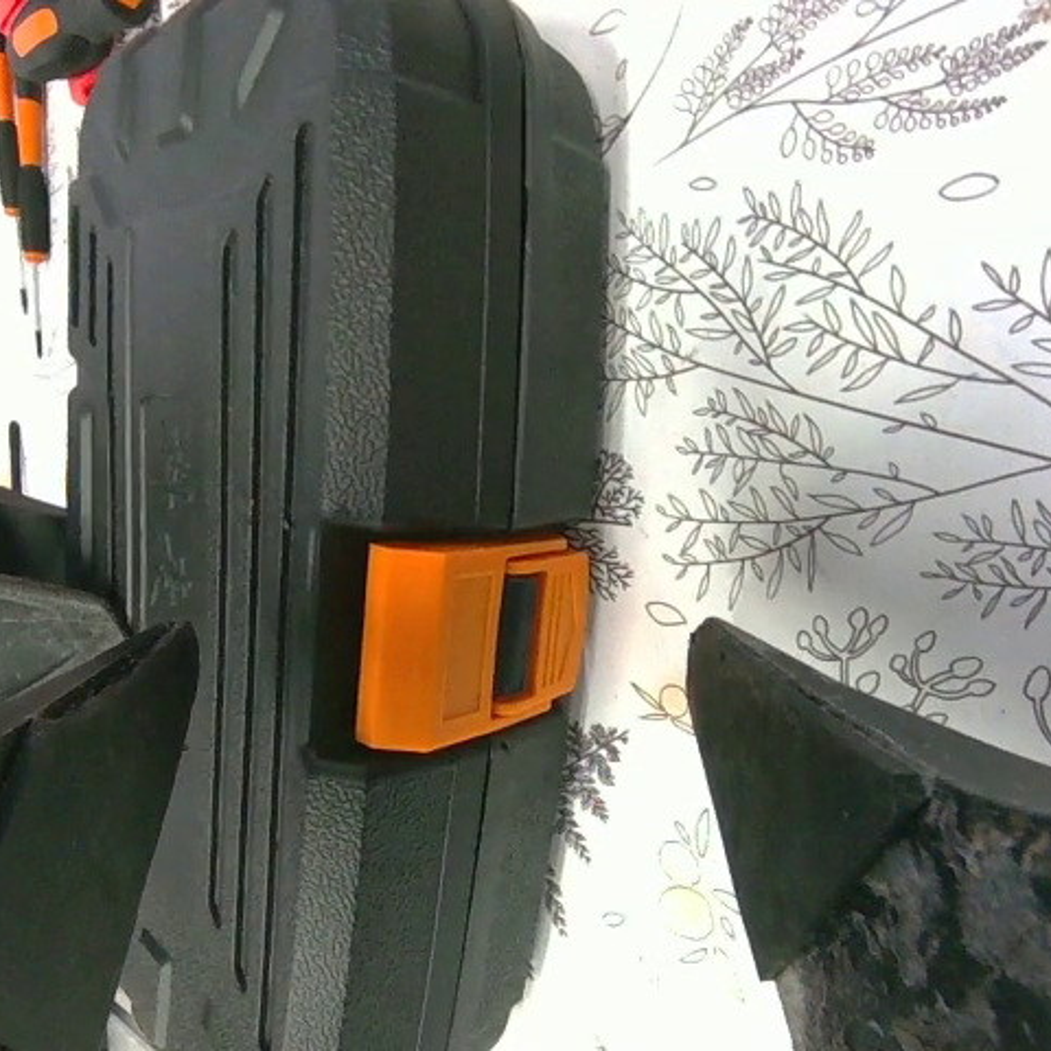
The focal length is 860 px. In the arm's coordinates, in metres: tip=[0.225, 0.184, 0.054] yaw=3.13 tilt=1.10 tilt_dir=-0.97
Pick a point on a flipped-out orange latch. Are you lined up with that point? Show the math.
Flipped-out orange latch: pixel (471, 625)
Where the gripper would land if lowered vertically: (448, 640)
Error right in the image ~ -0.001 m
Error up in the image ~ 0.002 m
Image right, in the arm's axes = (cos(yaw), sin(yaw)) = (cos(3.13), sin(3.13)) = (-1.000, 0.012)
Image up, in the arm's axes = (-sin(yaw), cos(yaw)) = (-0.012, -1.000)
Move = error right * image right + error up * image up = -0.001 * (-1.000, 0.012) + 0.002 * (-0.012, -1.000) = (0.001, -0.002) m
Target = tip + move = (0.225, 0.184) + (0.001, -0.002) = (0.226, 0.182) m
Length of the move = sqrt(0.001**2 + (-0.002)**2) = 0.002 m
Lined up (within 0.02 m)? 0.002 < 0.02, so yes
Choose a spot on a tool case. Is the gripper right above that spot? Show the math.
Tool case: pixel (340, 198)
Where the gripper would land if lowered vertically: (448, 640)
Error right in the image ~ -0.006 m
Error up in the image ~ 0.074 m
Image right, in the arm's axes = (cos(yaw), sin(yaw)) = (cos(3.13), sin(3.13)) = (-1.000, 0.012)
Image up, in the arm's axes = (-sin(yaw), cos(yaw)) = (-0.012, -1.000)
Move = error right * image right + error up * image up = -0.006 * (-1.000, 0.012) + 0.074 * (-0.012, -1.000) = (0.005, -0.074) m
Target = tip + move = (0.225, 0.184) + (0.005, -0.074) = (0.230, 0.110) m
Length of the move = sqrt(0.005**2 + (-0.074)**2) = 0.074 m
Lined up (within 0.02 m)? 0.074 >= 0.02, so no
